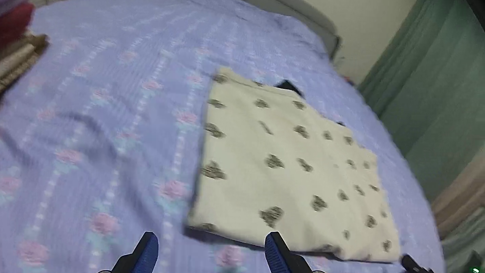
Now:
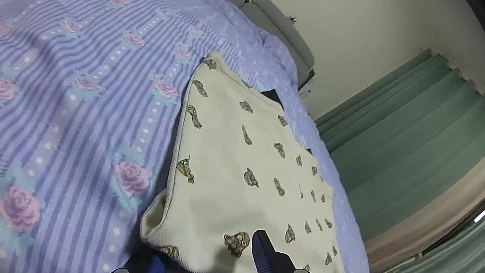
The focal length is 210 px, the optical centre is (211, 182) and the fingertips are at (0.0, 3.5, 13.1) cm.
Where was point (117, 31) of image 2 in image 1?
[137, 84]
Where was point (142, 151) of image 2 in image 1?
[178, 171]
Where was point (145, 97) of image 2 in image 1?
[173, 131]
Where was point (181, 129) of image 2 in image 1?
[203, 144]
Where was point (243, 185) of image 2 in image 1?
[268, 169]
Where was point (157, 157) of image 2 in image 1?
[190, 170]
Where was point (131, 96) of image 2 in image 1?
[163, 133]
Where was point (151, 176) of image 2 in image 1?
[187, 185]
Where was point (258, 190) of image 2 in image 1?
[284, 170]
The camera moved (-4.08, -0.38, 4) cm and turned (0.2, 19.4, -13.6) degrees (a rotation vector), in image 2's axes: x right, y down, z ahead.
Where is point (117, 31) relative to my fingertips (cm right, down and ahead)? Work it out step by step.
In image 1: (137, 84)
Lens distortion: too large to triangulate
Depth ≈ 14.0 cm
Right of the camera ≈ -8.6 cm
Down from the camera ≈ -13.8 cm
Offset = (right, down, depth) - fingertips = (-8.6, -13.8, 14.0) - (0.0, 3.5, 13.1) = (-8.6, -17.3, 0.9) cm
Would closing now pinch that exact spot? no
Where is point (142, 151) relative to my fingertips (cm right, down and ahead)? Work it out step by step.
In image 1: (178, 171)
Lens distortion: small
With the camera's turn undone = (178, 171) rotated by (-0.2, -19.4, 13.6) degrees = (103, 153)
Shift in x = 103 - 142 = -39 px
Pixels from centre = 103 - 211 = -108 px
Depth = (focal length · move right - pixels from centre · move ahead) / shift = (210 · (-4.08) - (-108) · 4) / (-39) = (-856.8 - (-432)) / (-39) = -424.8 / (-39) = 10.9 cm
Right of the camera ≈ -3.8 cm
Down from the camera ≈ -1.7 cm
Offset = (right, down, depth) - fingertips = (-3.8, -1.7, 10.9) - (0.0, 3.5, 13.1) = (-3.8, -5.2, -2.2) cm
Would closing now pinch that exact spot? no
